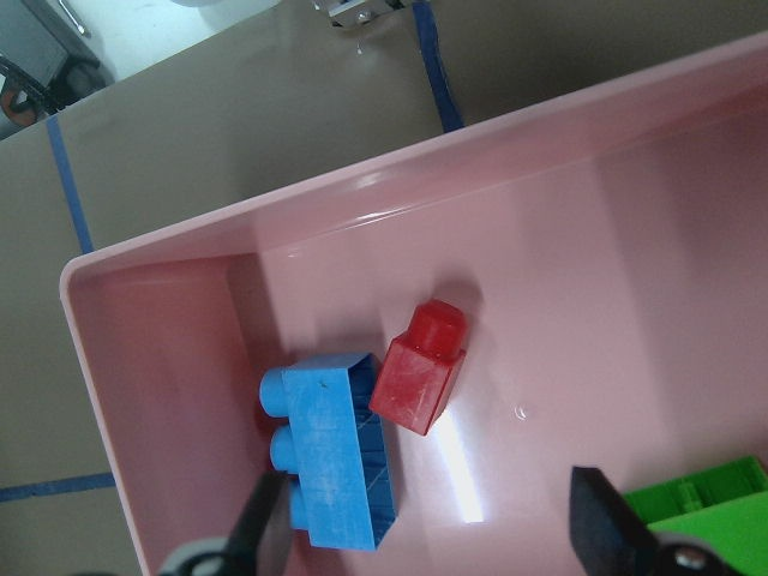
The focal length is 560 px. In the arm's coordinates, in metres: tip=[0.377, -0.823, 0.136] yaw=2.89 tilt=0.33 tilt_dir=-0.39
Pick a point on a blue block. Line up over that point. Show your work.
Blue block: at (329, 444)
Where the gripper would land: (495, 382)
Offset right in the image ≈ -0.081 m
Offset up in the image ≈ -0.030 m
Image right, in the arm's axes = (cos(yaw), sin(yaw)) = (cos(2.89), sin(2.89)) = (-0.969, 0.249)
Image up, in the arm's axes = (-sin(yaw), cos(yaw)) = (-0.249, -0.969)
Move = offset right × image right + offset up × image up = -0.081 × (-0.969, 0.249) + (-0.030) × (-0.249, -0.969) = (0.086, 0.009) m
Target = tip + move = (0.377, -0.823) + (0.086, 0.009) = (0.463, -0.814) m
Distance to move = √(0.086² + 0.009²) = 0.086 m
Already lined up (within 0.02 m)? 0.086 ≥ 0.02, so no
